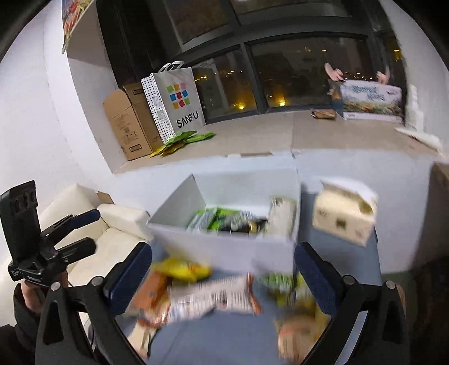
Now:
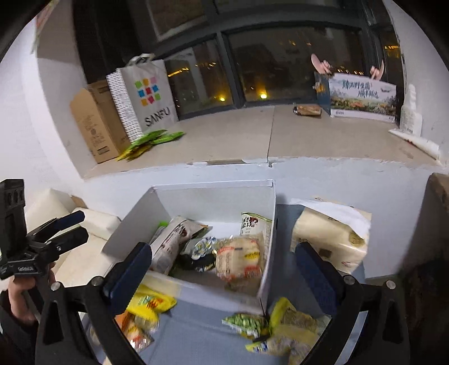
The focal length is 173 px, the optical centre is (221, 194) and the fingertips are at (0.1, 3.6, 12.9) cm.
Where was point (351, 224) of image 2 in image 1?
[360, 192]
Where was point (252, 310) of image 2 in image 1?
[283, 269]
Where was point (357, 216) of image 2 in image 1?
[366, 188]
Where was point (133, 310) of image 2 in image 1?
[174, 273]
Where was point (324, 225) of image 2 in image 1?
[339, 198]
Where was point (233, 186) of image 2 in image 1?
[264, 172]
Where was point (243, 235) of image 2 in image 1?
[272, 214]
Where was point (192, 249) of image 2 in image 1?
[230, 220]
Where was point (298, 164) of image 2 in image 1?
[317, 156]
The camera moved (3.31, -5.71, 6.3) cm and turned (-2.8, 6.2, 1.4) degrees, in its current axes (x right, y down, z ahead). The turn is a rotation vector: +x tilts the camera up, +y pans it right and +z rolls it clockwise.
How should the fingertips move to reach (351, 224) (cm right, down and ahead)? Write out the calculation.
In image 1: (360, 192)
Lens distortion: too large to triangulate
Depth by eye ≈ 17.5 cm
Right of the camera ≈ 16.9 cm
Down from the camera ≈ 3.9 cm
From the fingertips = (right, down, depth) − fingertips = (16.9, 3.9, 17.5) − (0.1, 3.6, 12.9) = (16.8, 0.3, 4.6) cm
Between the fingers? no
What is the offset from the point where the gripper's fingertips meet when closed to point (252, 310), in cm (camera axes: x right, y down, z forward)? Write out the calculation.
In image 1: (283, 269)
Lens distortion: too large to triangulate
Depth by eye ≈ 19.2 cm
Right of the camera ≈ 4.3 cm
Down from the camera ≈ 15.7 cm
From the fingertips = (right, down, depth) − fingertips = (4.3, 15.7, 19.2) − (0.1, 3.6, 12.9) = (4.2, 12.1, 6.3) cm
Between the fingers? no
